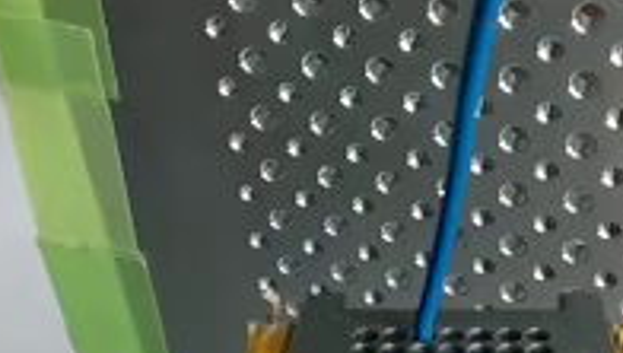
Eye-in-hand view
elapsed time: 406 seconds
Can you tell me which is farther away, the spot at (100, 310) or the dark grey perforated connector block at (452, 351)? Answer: the spot at (100, 310)
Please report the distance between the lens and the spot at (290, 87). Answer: 0.301 metres
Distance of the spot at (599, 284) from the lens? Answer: 0.301 metres
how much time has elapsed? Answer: 406 seconds have elapsed.
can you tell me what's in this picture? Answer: there's a grey surface covered in shiny bumps, a blue wire leading down to a dark block with rows of holes, and overlapping strips of green tape on the left.
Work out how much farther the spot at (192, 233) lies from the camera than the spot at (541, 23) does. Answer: 0.090 metres
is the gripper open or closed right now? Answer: i can't tell, since no gripper fingers can be clearly made out in the photo.
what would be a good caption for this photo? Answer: a close-up of a blue wire running down to a dark connector in front of a dotted grey surface.
